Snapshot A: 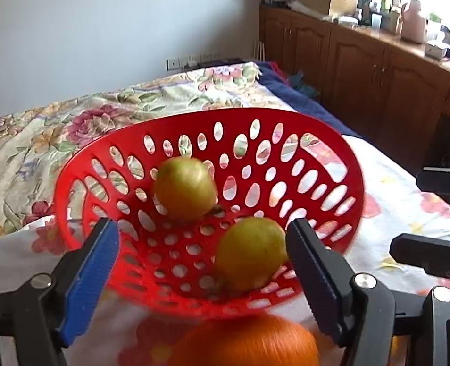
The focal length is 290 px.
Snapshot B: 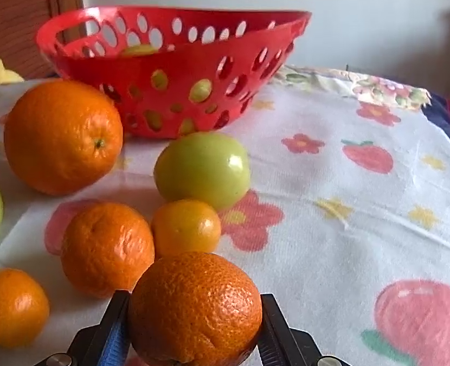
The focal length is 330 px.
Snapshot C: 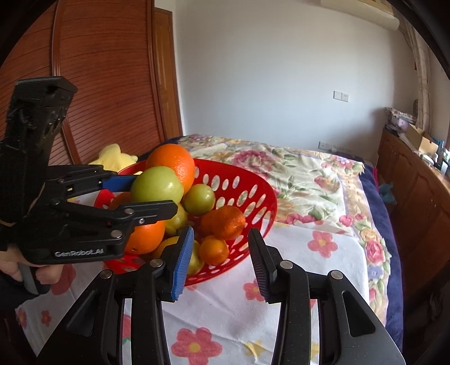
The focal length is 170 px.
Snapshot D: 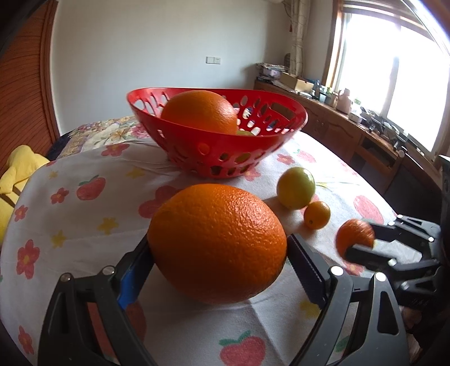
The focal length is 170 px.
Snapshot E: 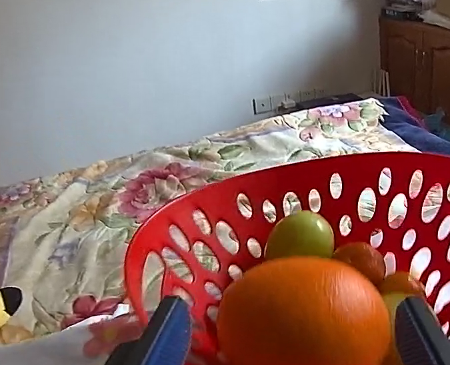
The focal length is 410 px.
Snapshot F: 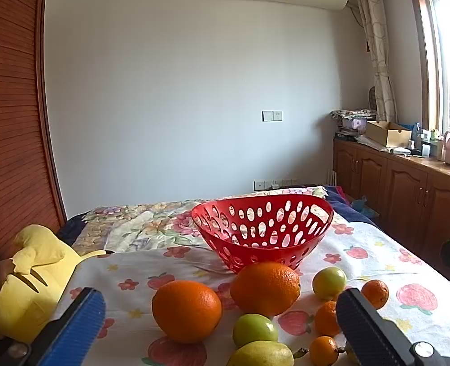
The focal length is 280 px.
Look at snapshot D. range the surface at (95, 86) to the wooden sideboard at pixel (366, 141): 2.58 m
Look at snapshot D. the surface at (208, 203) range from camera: 0.09 m
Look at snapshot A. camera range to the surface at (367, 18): 1.37 m
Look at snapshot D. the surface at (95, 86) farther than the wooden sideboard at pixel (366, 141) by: 0.35 m
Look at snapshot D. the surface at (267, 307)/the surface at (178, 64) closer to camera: The surface at (267, 307)
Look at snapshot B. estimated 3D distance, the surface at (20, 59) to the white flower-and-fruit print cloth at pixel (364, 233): 1.22 m
